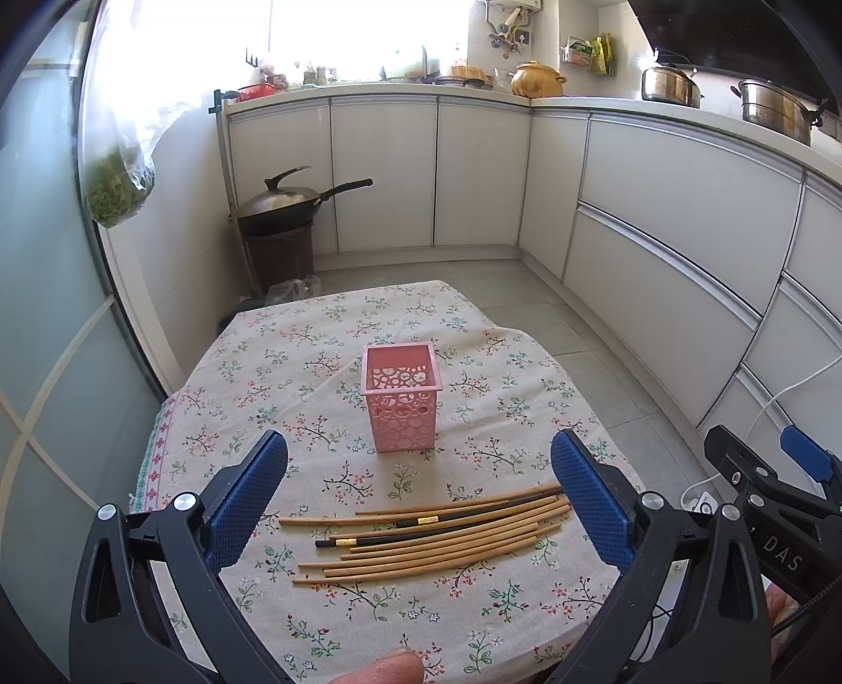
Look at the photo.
- Which sits closer to the camera, the floral cloth seen at (501, 618) or the pink lattice holder seen at (393, 416), in this frame?
= floral cloth
- real length of the pink lattice holder seen at (393, 416)? Give it in millimetres. Leave out the unit.
= 117
- Planning a pinch grasp: is the pink lattice holder seen at (393, 416) narrower than the 30 mm finger gap? True or false?
= false
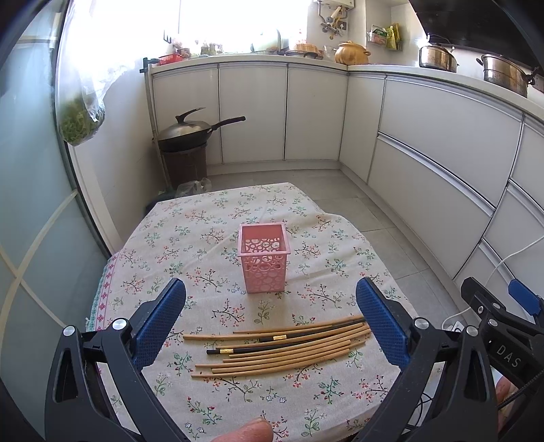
- Which sits closer to the camera, the floral cloth seen at (187, 237) or the pink lattice holder seen at (263, 244), in this frame?
= pink lattice holder
